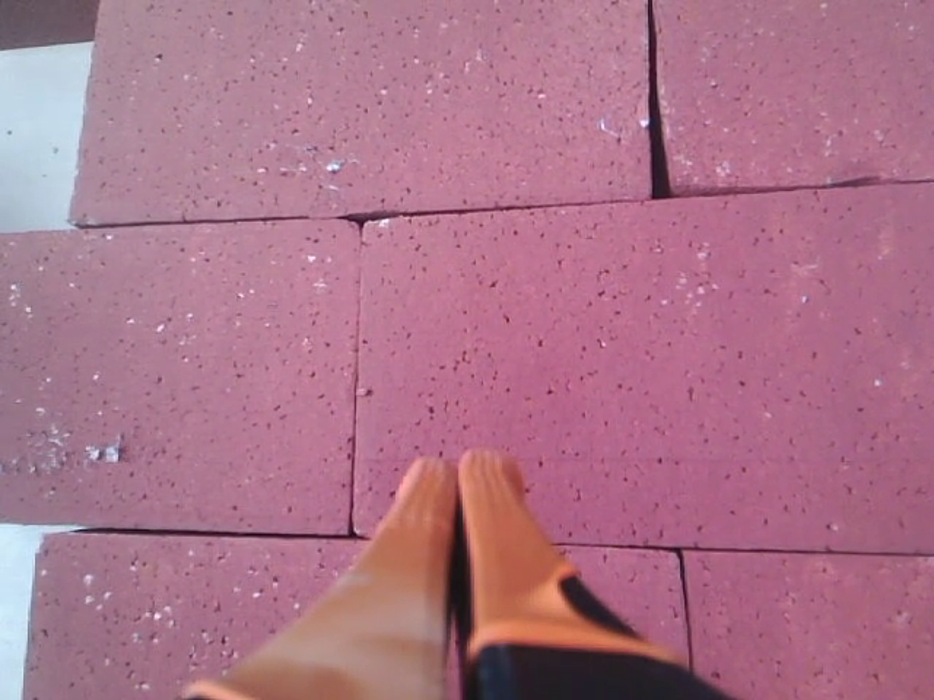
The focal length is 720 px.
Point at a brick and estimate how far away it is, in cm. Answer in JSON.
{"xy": [177, 360], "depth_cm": 28.5}
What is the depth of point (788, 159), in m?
0.25
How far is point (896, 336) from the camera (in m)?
0.23
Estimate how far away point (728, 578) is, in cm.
23.1
